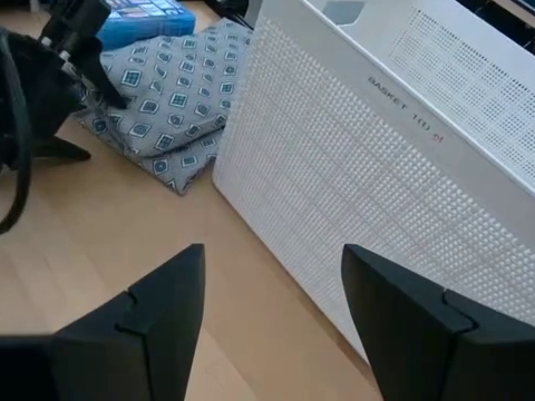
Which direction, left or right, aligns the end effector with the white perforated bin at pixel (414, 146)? right
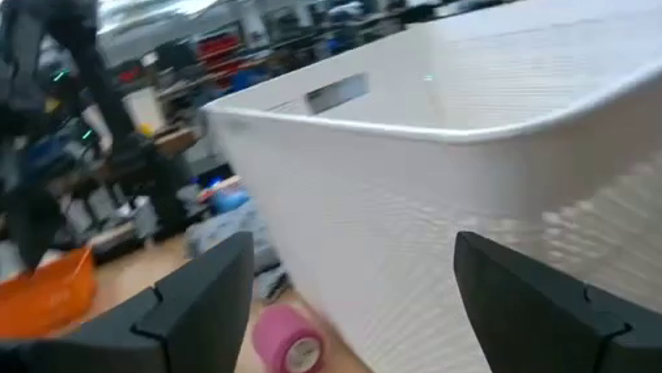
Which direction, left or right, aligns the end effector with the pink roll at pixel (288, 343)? left
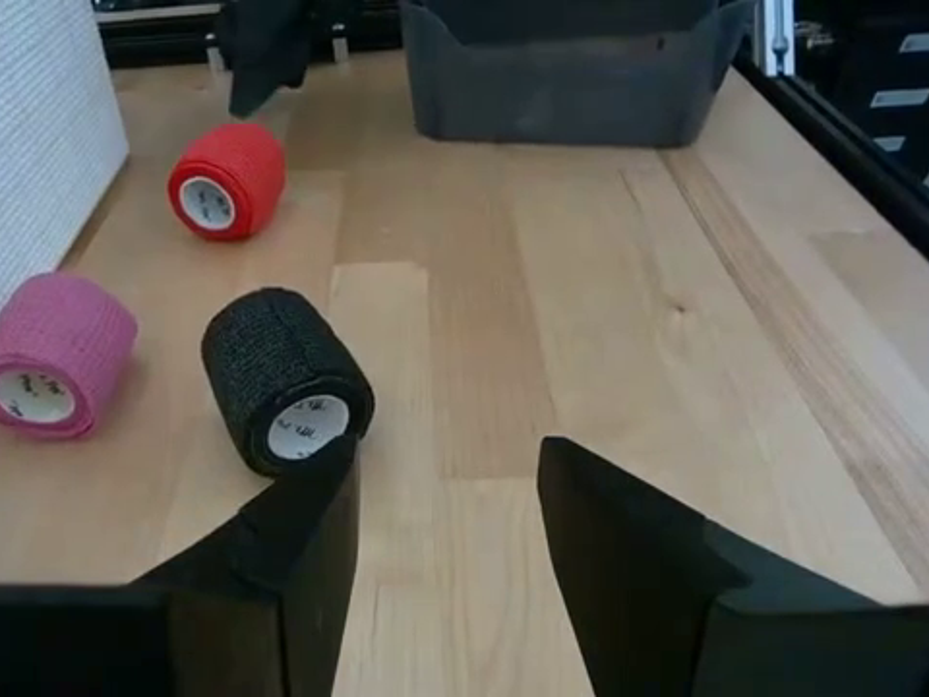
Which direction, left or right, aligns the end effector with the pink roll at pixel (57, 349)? left
